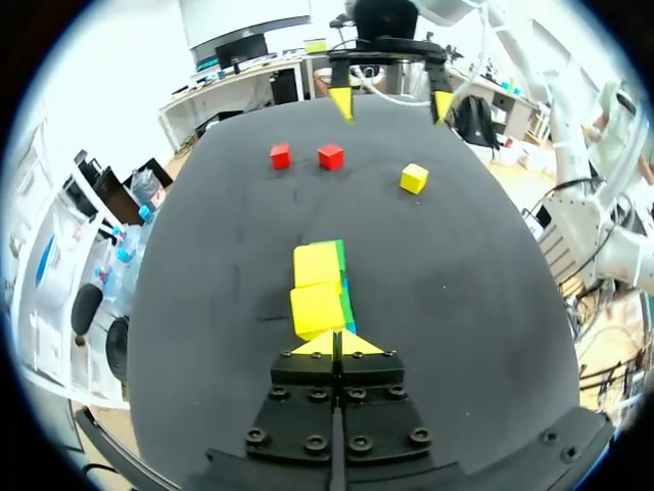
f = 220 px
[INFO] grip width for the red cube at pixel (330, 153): 42 millimeters.
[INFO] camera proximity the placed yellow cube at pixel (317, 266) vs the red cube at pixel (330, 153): The placed yellow cube.
